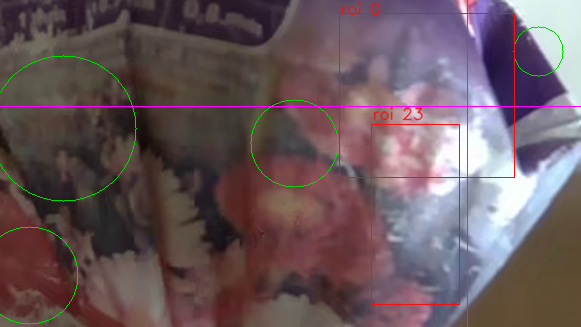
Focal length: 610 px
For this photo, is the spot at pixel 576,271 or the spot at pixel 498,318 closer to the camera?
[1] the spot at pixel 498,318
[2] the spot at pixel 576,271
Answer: [1]
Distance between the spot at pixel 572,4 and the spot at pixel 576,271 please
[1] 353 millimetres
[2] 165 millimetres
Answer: [1]
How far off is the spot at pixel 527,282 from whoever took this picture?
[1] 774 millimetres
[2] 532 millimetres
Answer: [1]
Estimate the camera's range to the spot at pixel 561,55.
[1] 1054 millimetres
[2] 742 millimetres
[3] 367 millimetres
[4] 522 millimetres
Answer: [2]
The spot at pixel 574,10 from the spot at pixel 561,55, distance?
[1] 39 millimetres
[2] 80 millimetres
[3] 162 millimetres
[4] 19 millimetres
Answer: [2]
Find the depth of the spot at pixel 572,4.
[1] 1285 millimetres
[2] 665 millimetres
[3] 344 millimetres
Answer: [2]
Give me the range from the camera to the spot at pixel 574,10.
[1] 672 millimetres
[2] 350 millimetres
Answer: [1]
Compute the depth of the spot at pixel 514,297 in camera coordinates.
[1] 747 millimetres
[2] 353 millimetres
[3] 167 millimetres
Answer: [1]
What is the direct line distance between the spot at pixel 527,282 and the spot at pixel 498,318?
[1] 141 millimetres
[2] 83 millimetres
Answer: [2]
